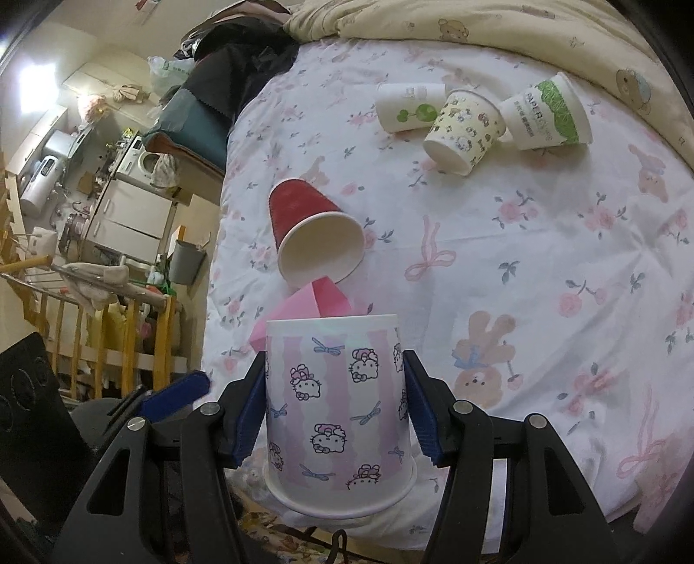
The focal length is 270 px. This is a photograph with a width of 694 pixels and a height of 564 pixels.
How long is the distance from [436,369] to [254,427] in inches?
6.31

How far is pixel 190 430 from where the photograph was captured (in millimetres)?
62

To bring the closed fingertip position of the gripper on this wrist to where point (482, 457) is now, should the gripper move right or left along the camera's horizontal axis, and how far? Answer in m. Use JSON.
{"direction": "right", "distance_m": 0.036}

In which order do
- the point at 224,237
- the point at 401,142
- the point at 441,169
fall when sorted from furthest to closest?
1. the point at 224,237
2. the point at 401,142
3. the point at 441,169

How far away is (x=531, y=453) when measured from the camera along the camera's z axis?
0.05 metres

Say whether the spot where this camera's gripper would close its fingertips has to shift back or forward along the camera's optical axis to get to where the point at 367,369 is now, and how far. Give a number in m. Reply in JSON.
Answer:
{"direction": "back", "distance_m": 0.048}

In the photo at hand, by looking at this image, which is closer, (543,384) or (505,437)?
(505,437)

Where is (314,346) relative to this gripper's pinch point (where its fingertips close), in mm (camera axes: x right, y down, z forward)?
(-8, -18, -47)

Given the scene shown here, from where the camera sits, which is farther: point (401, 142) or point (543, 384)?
point (401, 142)

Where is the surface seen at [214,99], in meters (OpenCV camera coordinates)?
(-0.311, -0.483, 0.503)

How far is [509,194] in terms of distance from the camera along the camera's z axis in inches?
7.77

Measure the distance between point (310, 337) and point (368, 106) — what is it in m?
0.39

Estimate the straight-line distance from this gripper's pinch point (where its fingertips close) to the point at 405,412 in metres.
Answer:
0.05

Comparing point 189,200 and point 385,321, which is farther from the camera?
point 189,200

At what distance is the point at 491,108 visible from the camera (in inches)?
6.74

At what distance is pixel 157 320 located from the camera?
4.516ft

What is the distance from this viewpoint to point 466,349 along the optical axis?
0.616 feet

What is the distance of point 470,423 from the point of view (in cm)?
6.4

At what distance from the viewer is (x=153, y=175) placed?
2.389ft

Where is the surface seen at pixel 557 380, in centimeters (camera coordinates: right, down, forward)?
(16.2, 6.7, 13.7)

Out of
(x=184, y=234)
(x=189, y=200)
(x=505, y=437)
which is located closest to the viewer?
(x=505, y=437)

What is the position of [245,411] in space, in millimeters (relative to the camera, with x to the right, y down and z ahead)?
(-29, 40, 77)

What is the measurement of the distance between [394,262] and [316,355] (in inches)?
7.36

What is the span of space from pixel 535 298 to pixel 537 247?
4.5cm

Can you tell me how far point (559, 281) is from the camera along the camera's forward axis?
0.511 ft

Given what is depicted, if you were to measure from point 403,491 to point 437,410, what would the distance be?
1.66 inches

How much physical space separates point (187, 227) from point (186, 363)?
112.3cm
